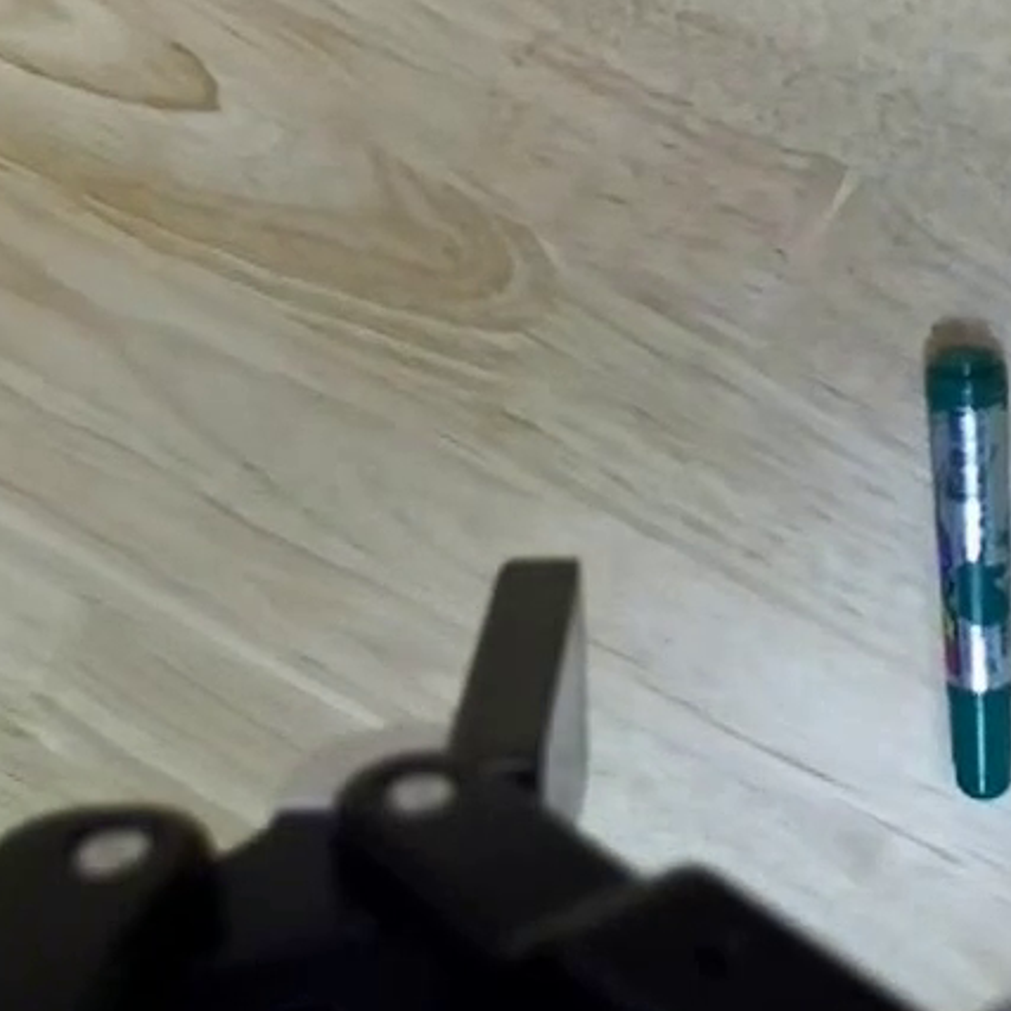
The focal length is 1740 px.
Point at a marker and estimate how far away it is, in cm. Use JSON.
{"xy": [974, 581], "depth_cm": 42.6}
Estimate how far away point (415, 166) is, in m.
0.43
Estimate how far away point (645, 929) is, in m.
0.09
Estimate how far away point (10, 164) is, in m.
0.45
